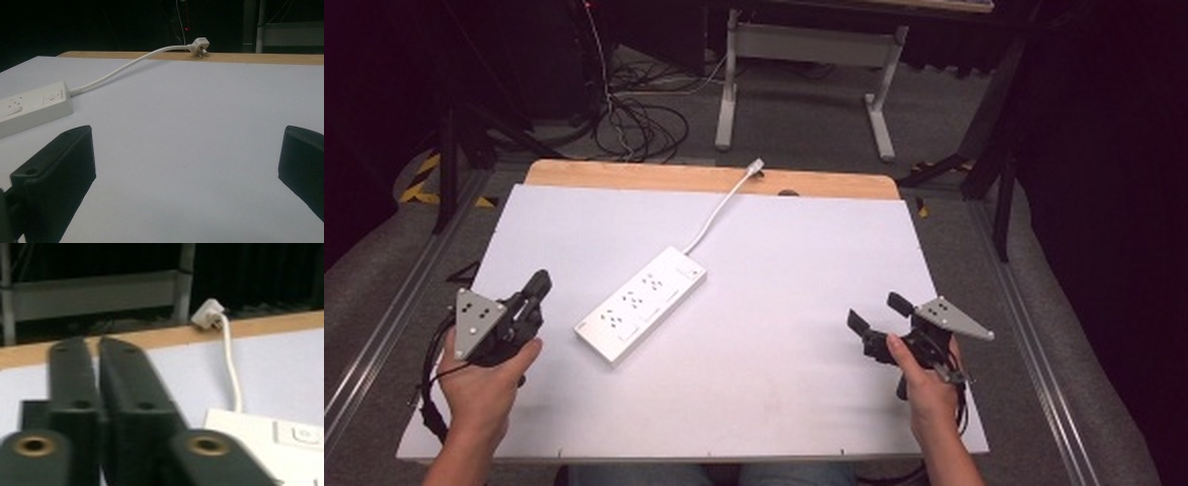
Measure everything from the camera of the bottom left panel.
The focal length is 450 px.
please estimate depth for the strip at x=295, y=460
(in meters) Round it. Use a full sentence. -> The camera is separated from the strip at x=295, y=460 by 0.30 m.
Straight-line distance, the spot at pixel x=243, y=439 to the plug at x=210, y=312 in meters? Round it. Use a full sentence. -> A string stretched from the spot at pixel x=243, y=439 to the plug at x=210, y=312 would measure 0.31 m.
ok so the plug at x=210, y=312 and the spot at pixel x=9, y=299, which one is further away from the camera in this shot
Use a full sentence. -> Looking at the plug at x=210, y=312 and the spot at pixel x=9, y=299, the one further back is the spot at pixel x=9, y=299.
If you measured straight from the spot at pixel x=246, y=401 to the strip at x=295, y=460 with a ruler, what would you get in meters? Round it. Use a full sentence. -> The distance separating the spot at pixel x=246, y=401 and the strip at x=295, y=460 is roughly 0.12 m.
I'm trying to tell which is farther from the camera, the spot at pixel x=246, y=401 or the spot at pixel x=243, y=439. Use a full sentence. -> Comparing the spot at pixel x=243, y=439 and the spot at pixel x=246, y=401, the more distant object is the spot at pixel x=246, y=401.
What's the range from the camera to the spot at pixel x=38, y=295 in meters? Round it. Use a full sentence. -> Along the camera's viewing axis, the spot at pixel x=38, y=295 is 1.96 m out.
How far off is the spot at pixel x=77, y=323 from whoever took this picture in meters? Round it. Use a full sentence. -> The depth at the spot at pixel x=77, y=323 is 2.09 m.
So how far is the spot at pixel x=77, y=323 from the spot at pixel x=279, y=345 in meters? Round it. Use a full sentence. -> Going straight from the spot at pixel x=77, y=323 to the spot at pixel x=279, y=345 covers 1.64 m.
